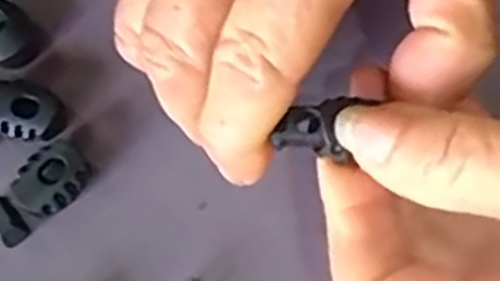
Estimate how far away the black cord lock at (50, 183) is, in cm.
23.5
